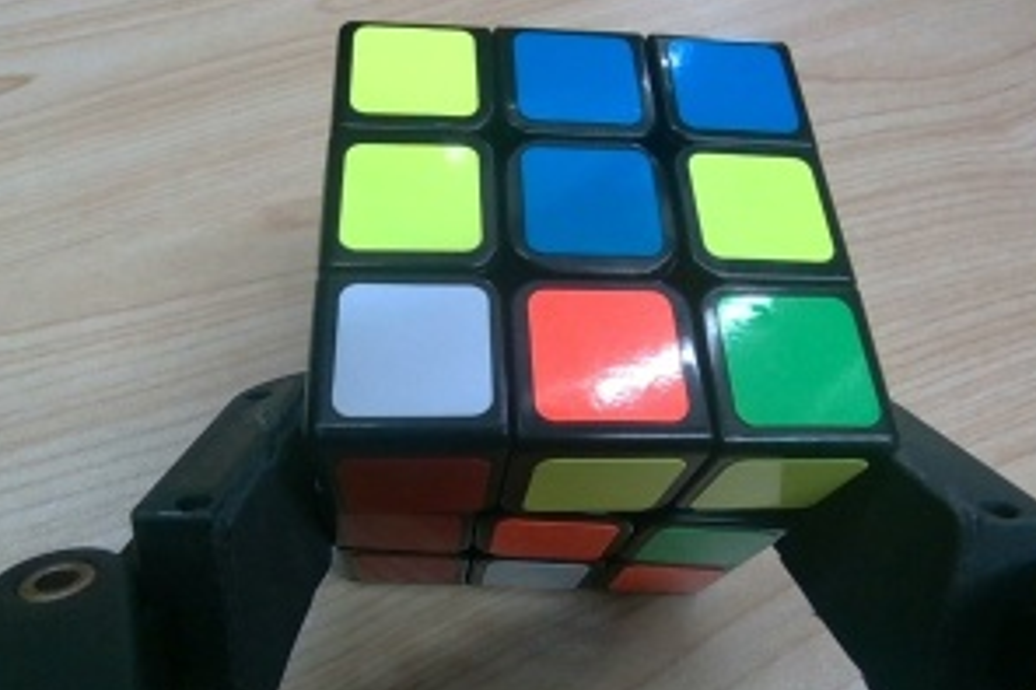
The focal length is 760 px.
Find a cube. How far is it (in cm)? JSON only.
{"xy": [586, 246], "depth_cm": 7.6}
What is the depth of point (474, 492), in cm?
7.6
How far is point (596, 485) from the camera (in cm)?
7.4
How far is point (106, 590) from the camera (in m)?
0.063
